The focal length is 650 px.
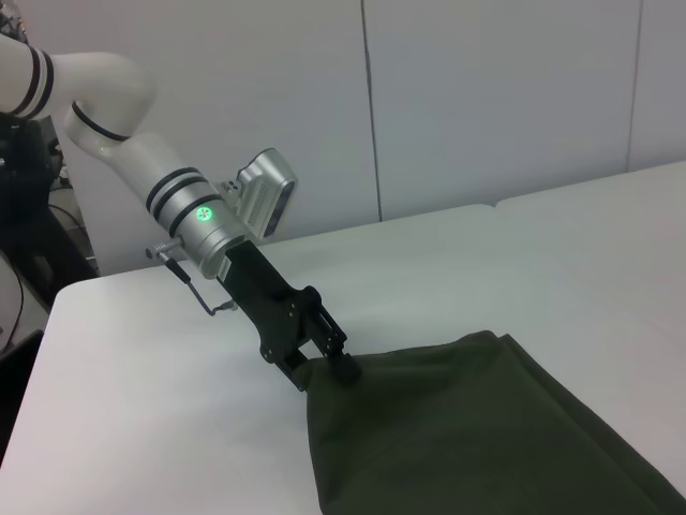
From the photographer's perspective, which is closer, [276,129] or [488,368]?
[488,368]

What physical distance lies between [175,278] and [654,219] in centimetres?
61.7

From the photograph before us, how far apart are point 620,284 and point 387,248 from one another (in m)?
0.289

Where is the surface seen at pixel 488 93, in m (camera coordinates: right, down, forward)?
(0.193, -0.229, 0.905)

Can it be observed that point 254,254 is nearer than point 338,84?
Yes

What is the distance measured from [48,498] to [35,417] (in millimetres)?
122

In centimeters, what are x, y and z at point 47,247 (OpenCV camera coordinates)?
(-86.4, -3.4, 187.8)

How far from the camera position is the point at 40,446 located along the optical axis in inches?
22.47

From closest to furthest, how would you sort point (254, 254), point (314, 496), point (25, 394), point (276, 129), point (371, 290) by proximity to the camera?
point (314, 496) → point (254, 254) → point (25, 394) → point (371, 290) → point (276, 129)

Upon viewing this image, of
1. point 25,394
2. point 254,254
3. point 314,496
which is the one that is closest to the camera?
point 314,496

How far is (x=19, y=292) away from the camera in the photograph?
1.871 m

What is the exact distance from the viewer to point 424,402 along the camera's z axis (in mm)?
540

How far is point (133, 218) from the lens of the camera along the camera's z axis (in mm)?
890

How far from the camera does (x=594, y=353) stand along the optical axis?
58.8 centimetres

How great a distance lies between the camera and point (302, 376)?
0.551 meters

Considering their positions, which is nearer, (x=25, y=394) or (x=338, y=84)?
(x=25, y=394)

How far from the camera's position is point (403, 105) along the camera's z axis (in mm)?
892

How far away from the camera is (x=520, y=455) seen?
18.90 inches

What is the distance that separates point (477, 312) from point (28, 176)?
1.395 metres

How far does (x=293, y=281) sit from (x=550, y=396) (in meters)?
0.364

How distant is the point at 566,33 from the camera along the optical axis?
0.884 metres

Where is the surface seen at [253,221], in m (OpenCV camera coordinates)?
(-0.086, -0.034, 0.581)

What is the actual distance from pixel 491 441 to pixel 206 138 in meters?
0.558
